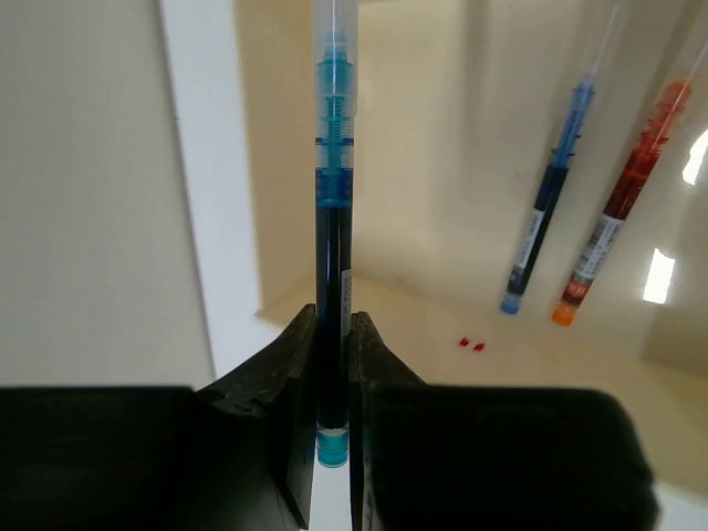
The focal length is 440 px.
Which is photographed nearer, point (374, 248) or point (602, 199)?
point (602, 199)

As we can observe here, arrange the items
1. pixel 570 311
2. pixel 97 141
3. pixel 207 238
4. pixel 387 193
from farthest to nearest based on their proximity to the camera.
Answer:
pixel 207 238 → pixel 97 141 → pixel 387 193 → pixel 570 311

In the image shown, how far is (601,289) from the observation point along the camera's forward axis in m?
0.210

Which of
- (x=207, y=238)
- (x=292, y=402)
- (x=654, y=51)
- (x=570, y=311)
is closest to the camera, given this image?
(x=292, y=402)

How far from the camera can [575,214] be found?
205 millimetres

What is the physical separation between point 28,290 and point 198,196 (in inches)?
5.60

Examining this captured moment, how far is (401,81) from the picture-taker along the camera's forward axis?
0.233 meters

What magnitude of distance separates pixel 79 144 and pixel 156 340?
16.9 centimetres

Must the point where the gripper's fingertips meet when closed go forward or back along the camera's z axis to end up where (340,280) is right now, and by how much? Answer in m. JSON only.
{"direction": "back", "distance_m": 0.037}

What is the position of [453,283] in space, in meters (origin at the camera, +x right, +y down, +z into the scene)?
(0.058, 0.008, 0.254)

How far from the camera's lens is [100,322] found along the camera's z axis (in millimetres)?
330

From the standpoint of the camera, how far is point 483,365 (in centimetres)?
20.1

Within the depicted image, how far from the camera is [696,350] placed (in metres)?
0.194

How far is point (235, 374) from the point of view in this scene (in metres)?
0.086

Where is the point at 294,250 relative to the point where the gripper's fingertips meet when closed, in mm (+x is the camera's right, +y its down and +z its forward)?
(-28, -28, 101)

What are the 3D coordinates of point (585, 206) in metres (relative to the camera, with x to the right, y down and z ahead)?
(0.108, -0.030, 0.202)

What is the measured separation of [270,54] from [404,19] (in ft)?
0.239

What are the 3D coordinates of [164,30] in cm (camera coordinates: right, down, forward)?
(-14.3, -18.1, 32.5)

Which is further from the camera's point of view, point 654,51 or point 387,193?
point 387,193

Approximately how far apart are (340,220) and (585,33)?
5.97 inches

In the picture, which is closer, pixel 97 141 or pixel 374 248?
pixel 374 248

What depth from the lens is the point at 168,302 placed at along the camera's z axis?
1.241ft

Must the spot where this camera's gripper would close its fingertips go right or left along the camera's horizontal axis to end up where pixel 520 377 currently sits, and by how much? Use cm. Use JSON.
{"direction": "right", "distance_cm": 8.1}

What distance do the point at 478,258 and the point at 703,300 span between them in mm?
101

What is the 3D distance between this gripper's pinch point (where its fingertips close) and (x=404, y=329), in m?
0.090

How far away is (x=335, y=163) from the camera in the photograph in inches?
4.11

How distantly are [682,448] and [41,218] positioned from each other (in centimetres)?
36.1
